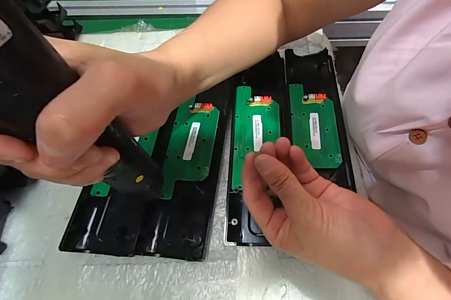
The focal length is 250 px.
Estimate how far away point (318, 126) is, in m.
0.296
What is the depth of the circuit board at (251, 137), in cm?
29.8
